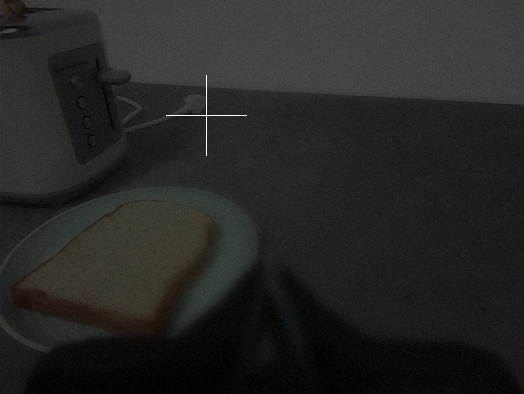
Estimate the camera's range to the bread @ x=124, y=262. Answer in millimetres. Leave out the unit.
292
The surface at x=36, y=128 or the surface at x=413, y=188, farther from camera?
surface at x=413, y=188
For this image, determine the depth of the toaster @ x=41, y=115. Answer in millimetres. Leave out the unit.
343
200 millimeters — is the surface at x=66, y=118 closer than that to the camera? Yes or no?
no
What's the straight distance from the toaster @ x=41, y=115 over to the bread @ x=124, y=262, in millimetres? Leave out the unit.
167
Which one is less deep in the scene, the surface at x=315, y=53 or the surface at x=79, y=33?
surface at x=79, y=33
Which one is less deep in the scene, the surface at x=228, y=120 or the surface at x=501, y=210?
surface at x=501, y=210
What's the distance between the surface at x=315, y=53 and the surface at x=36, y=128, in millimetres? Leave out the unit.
523
